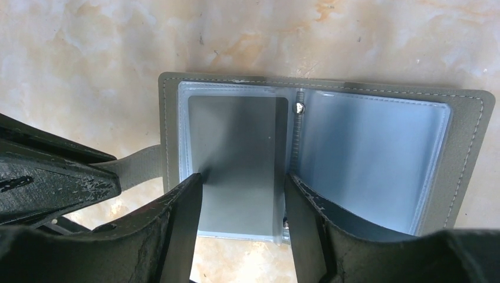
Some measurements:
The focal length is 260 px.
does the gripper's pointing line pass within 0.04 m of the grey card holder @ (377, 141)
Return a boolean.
False

